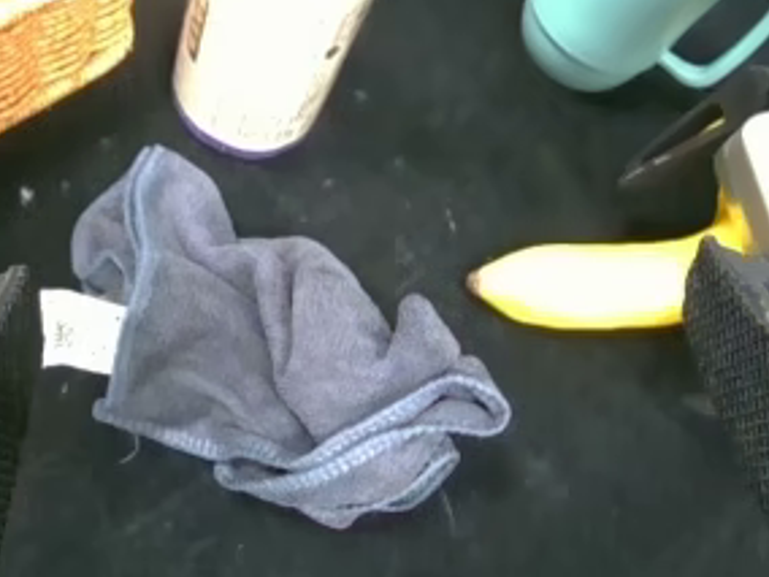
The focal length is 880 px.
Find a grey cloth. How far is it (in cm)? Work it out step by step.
Location: (269, 380)
Opposite edges: (74, 249), (450, 470)
Span in the image = sqrt((450 - 74)^2 + (470 - 249)^2) = 436 px
Physical span: about 15.4 cm
Distance from the camera = focal length * physical span / span in the image = 880 * 15.4 / 436 = 31.1 cm
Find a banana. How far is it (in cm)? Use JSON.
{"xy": [564, 288], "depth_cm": 35.3}
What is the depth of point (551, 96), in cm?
42.7
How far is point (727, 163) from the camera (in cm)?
24.6
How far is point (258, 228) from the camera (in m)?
0.355
